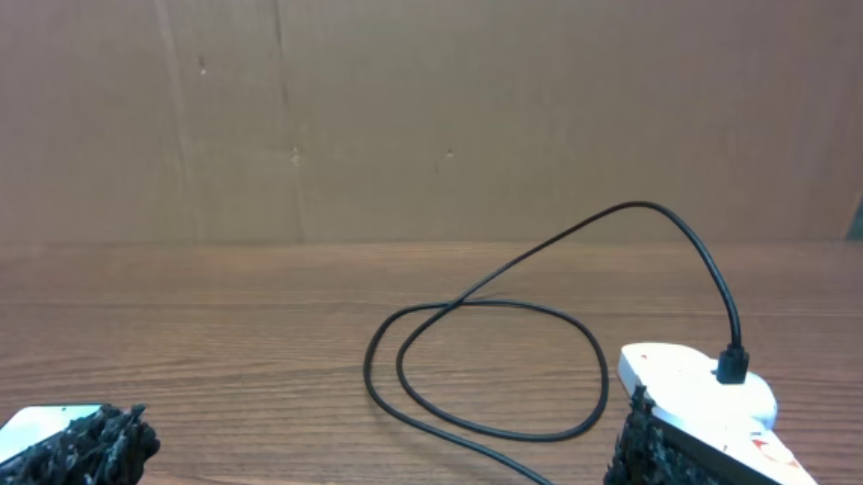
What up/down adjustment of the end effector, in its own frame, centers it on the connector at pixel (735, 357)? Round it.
10 cm down
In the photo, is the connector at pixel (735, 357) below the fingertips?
no
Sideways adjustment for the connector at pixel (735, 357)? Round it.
20 cm right
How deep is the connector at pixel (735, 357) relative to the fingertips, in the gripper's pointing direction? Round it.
16 cm
